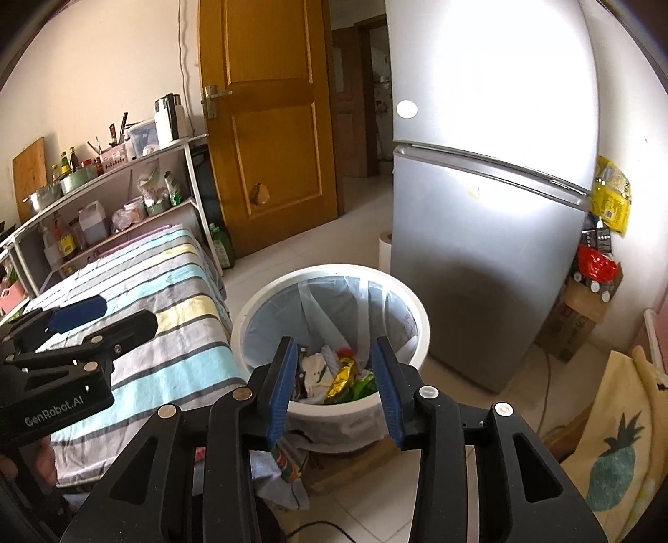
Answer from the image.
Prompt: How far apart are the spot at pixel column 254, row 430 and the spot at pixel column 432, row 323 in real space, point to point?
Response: I get 712 millimetres.

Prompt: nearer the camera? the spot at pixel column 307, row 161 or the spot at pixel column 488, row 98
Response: The spot at pixel column 488, row 98.

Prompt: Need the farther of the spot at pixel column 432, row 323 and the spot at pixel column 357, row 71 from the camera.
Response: The spot at pixel column 357, row 71.

